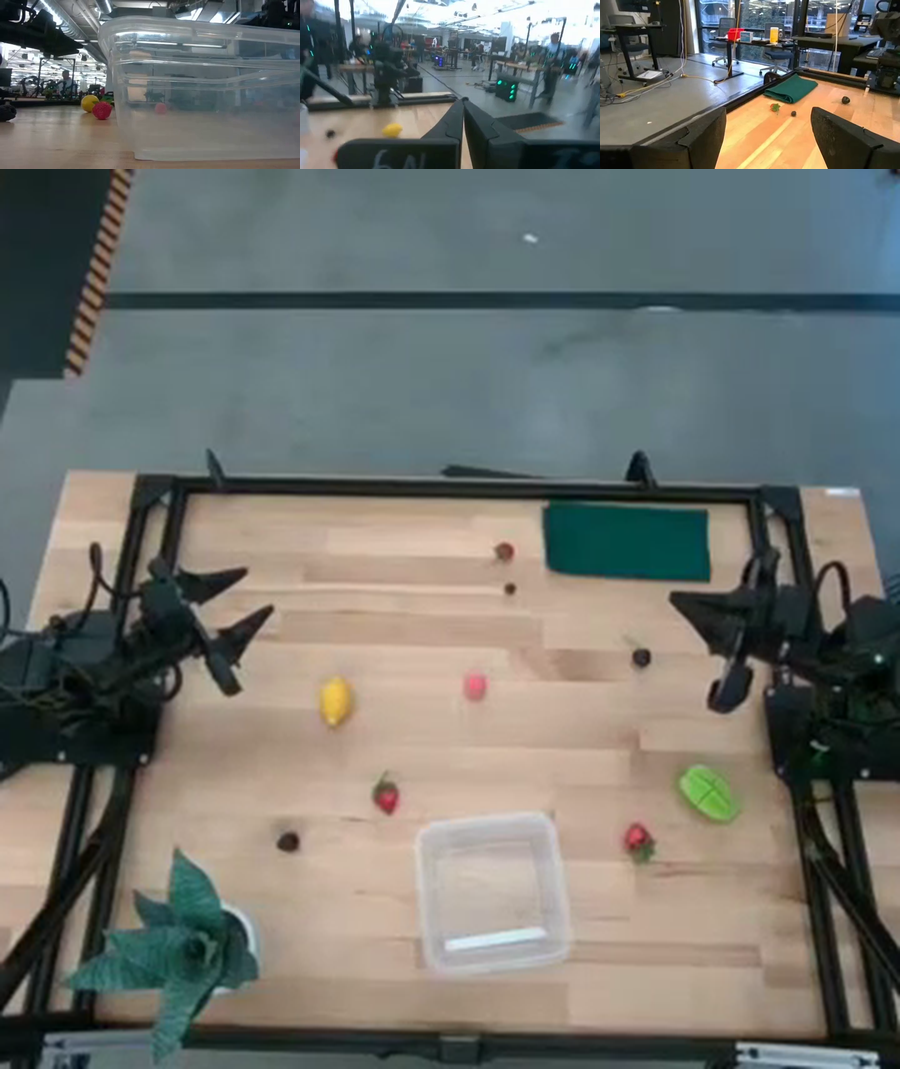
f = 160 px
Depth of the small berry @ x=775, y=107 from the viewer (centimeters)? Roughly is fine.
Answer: 48
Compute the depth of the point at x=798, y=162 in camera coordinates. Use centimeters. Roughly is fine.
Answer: 31
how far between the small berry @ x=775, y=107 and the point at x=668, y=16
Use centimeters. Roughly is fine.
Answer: 415
